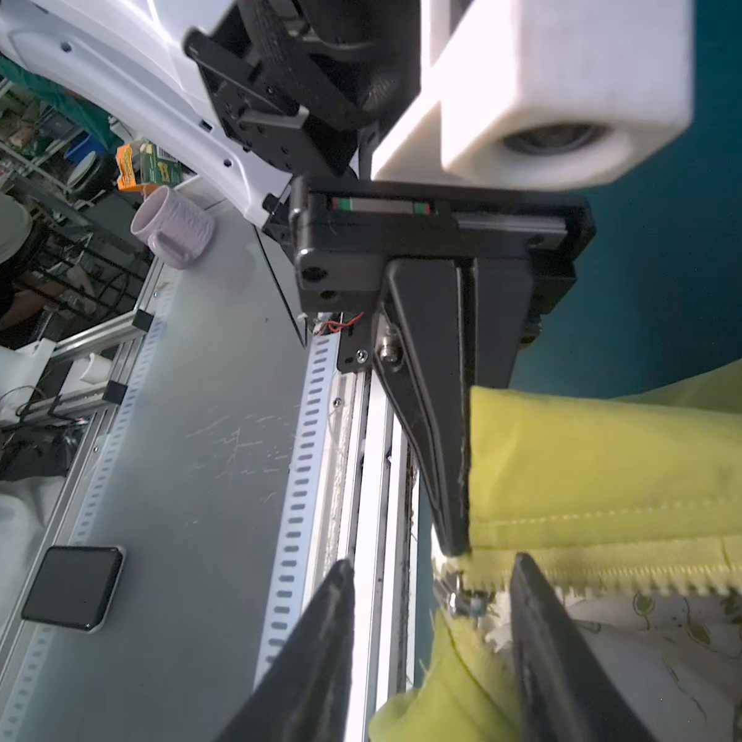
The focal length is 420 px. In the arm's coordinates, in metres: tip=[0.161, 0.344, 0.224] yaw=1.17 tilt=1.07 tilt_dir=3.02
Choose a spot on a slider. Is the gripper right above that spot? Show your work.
Slider: at (459, 600)
Going straight down, the gripper lands at: (450, 581)
Gap right in the image ≈ 0.002 m
Gap up in the image ≈ -0.005 m
Image right, in the arm's axes = (cos(yaw), sin(yaw)) = (cos(1.17), sin(1.17)) = (0.390, 0.921)
Image up, in the arm's axes = (-sin(yaw), cos(yaw)) = (-0.921, 0.390)
Move = gap right · image right + gap up · image up = 0.002 · (0.390, 0.921) + (-0.005) · (-0.921, 0.390) = (0.005, 0.000) m
New position = tip + move = (0.161, 0.344) + (0.005, 0.000) = (0.166, 0.344) m
Length of the move = √(0.005² + 0.000²) = 0.005 m
Lined up (within 0.02 m)? 0.005 < 0.02, so yes
